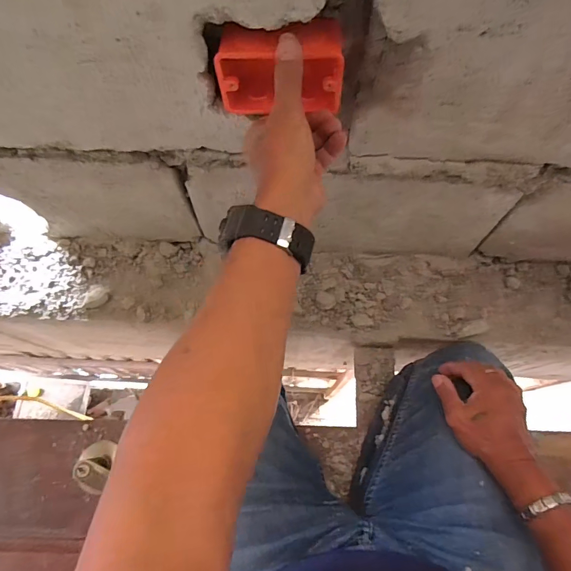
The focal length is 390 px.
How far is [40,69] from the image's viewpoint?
34.1 cm

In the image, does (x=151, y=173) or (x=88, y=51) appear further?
(x=151, y=173)

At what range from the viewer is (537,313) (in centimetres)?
60.9

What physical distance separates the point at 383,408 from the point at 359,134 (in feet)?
1.207

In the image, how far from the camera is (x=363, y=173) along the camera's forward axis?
1.427ft

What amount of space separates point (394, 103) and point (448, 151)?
84mm

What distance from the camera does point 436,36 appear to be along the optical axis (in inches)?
11.52

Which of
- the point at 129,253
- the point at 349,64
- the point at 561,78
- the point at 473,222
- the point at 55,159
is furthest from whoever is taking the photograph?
the point at 129,253

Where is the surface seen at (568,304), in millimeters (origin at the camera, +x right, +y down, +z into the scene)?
(436, 29, 606)

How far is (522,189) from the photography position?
0.444 metres

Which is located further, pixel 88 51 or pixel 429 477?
pixel 429 477

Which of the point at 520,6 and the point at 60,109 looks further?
the point at 60,109

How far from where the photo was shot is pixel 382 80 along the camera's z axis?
363mm

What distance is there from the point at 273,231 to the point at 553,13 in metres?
0.245

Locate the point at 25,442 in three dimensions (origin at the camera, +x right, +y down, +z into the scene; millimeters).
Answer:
(-345, 209, 523)

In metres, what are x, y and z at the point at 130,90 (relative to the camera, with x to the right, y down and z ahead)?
(-0.141, -0.177, 0.357)

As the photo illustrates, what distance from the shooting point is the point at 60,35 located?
311 mm

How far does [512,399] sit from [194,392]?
1.198ft

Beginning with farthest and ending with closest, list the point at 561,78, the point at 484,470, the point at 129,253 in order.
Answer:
the point at 129,253
the point at 484,470
the point at 561,78

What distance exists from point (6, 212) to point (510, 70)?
2.244ft

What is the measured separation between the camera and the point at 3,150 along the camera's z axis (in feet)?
1.452

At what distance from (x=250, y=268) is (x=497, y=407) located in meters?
0.331

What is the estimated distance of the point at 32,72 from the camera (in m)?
0.344
